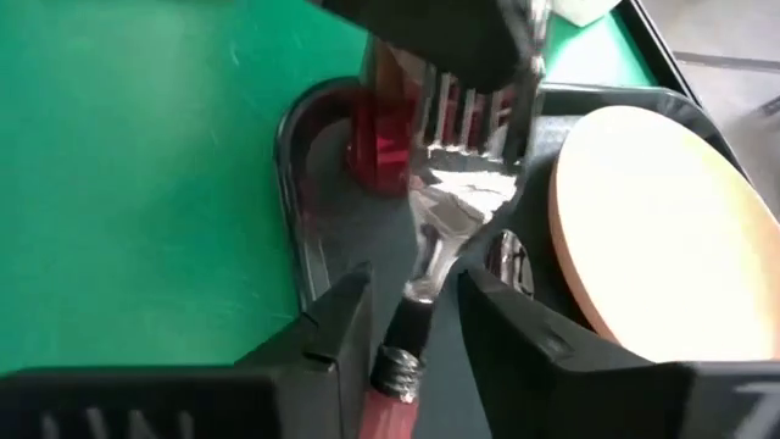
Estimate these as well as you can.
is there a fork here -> Yes.
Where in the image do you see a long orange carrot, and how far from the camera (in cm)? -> Not in view.
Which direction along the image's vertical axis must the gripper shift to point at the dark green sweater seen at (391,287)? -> No dark green sweater visible.
